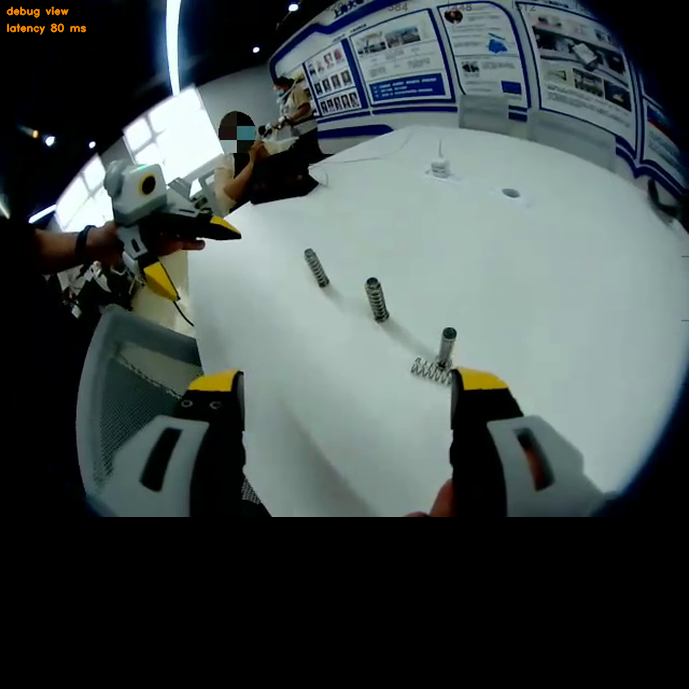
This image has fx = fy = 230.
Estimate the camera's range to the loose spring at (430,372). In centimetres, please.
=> ~18.3 cm
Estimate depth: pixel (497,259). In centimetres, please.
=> ~25.3 cm
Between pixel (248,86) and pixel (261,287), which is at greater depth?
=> pixel (248,86)
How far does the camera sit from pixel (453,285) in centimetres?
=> ~24.6 cm
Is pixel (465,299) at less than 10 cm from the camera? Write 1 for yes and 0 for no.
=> 0
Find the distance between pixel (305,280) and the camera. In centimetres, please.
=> ~32.5 cm
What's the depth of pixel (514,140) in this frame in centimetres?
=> ~60.4 cm
